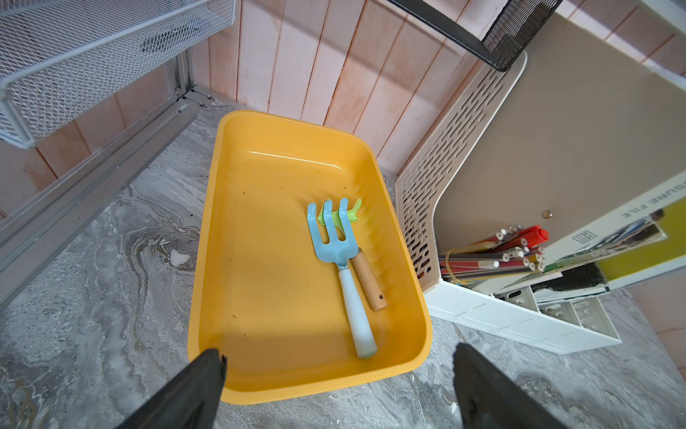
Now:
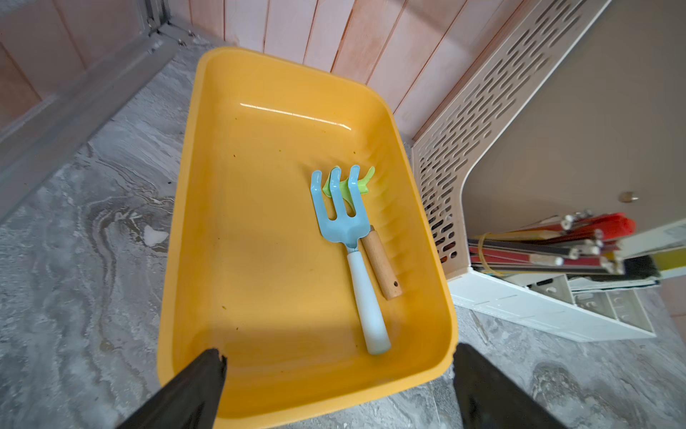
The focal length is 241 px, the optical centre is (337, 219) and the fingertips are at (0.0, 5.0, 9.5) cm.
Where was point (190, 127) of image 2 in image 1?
[213, 172]
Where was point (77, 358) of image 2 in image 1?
[116, 355]
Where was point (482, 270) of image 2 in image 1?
[450, 280]
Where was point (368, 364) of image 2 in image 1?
[357, 366]
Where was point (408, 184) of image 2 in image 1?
[388, 212]
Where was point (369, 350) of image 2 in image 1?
[358, 353]
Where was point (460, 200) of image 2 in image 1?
[432, 223]
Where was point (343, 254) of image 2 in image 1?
[335, 272]
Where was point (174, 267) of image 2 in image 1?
[200, 282]
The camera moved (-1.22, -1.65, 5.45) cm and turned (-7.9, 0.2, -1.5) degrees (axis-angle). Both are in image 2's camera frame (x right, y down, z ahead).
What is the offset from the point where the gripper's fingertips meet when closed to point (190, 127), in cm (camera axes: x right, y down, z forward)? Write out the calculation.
Same point in image 1: (213, 172)
Lens distortion: small
Corrected for the turn = (213, 172) rotated by (7.9, -0.2, 1.5) degrees = (209, 133)
Shift in x = 209 - 190 = 19 px
Pixels from centre = 209 - 337 = -128 px
Depth = (focal length * move right - pixels from centre * move ahead) / shift = (241 * (-1.22) - (-128) * 5.45) / 19 = (-294.02 - (-697.6)) / 19 = 403.58 / 19 = 21.2 cm
Right of the camera ~ -12.9 cm
Down from the camera ~ -7.7 cm
Offset = (right, down, depth) - fingertips = (-12.9, -7.7, 21.2) - (0.0, 5.0, 9.5) = (-12.9, -12.7, 11.7) cm
If I closed now, would that point be between the fingertips? no
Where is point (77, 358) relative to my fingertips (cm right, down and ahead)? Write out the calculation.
Same point in image 1: (116, 355)
Lens distortion: small
Corrected for the turn = (116, 355) rotated by (7.9, -0.2, 1.5) degrees = (125, 309)
Shift in y = 309 - 358 = -49 px
Pixels from centre = 309 - 219 = 90 px
Depth = (focal length * move down - pixels from centre * move ahead) / shift = (241 * (-1.65) - 90 * 5.45) / (-49) = (-397.65 - 490.5) / (-49) = -888.15 / (-49) = 18.1 cm
Right of the camera ~ -19.6 cm
Down from the camera ~ 9.8 cm
Offset = (right, down, depth) - fingertips = (-19.6, 9.8, 18.1) - (0.0, 5.0, 9.5) = (-19.6, 4.8, 8.6) cm
If I closed now, would that point be between the fingertips? no
